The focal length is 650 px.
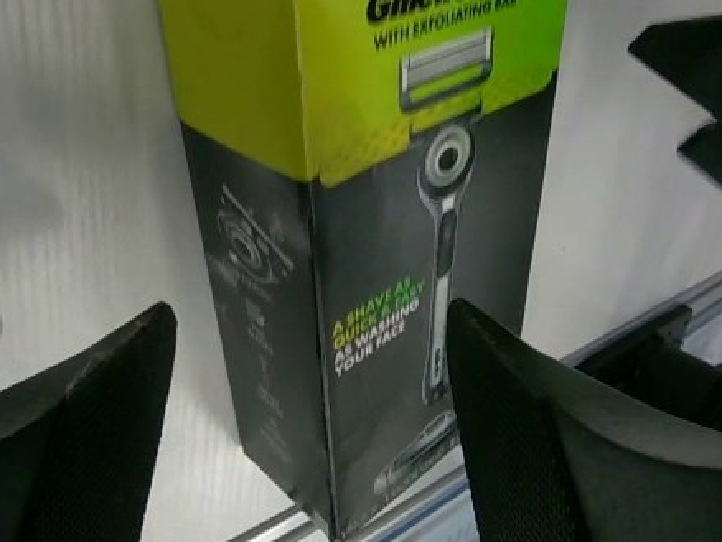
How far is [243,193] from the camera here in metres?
0.16

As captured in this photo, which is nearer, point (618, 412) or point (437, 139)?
point (618, 412)

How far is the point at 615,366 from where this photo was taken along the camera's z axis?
1.690ft

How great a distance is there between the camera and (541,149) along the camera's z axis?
0.20 meters

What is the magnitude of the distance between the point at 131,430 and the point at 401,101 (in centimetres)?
9.1

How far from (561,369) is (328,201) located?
0.06 meters

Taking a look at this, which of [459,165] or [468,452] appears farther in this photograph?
[459,165]

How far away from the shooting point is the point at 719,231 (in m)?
0.61

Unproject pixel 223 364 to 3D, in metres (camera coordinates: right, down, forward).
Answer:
(-0.047, 0.032, 0.222)

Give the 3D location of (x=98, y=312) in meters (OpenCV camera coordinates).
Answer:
(-0.073, 0.012, 0.176)

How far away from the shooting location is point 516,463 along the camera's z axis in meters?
0.10

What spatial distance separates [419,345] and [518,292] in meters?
0.05

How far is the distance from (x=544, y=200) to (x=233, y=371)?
7.75 inches

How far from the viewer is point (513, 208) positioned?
20.4cm

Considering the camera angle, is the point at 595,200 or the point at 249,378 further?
the point at 595,200

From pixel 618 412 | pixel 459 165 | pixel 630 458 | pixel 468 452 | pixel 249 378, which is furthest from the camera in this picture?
pixel 249 378

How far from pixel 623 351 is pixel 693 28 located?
1.082 ft

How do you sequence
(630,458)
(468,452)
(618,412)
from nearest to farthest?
(630,458)
(618,412)
(468,452)

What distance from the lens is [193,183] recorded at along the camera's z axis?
6.93 inches

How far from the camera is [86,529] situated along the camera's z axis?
9.0 cm

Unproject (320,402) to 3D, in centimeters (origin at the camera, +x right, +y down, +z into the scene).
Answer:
(-1.1, 3.6, 17.7)

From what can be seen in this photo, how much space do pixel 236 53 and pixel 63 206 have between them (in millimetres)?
61

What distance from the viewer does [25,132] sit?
0.462 ft
